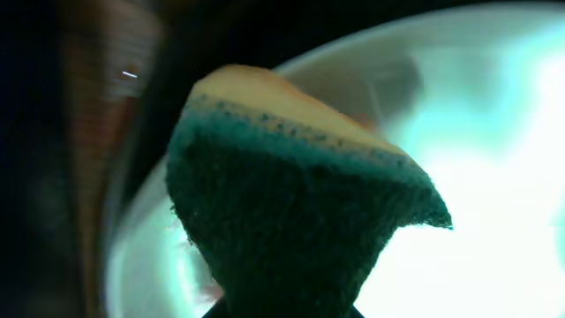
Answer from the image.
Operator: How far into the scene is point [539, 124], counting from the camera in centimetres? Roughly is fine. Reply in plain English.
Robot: It's roughly 8cm from the lens.
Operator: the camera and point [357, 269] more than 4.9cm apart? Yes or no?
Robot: yes
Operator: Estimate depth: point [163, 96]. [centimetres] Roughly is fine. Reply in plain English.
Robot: Point [163, 96] sits about 7cm away.
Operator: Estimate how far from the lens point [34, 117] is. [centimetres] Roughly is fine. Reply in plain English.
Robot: Estimated at 8cm.
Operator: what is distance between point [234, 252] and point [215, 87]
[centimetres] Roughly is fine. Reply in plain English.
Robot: Estimated: 4cm.
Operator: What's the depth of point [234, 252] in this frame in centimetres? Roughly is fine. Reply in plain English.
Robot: 6cm.
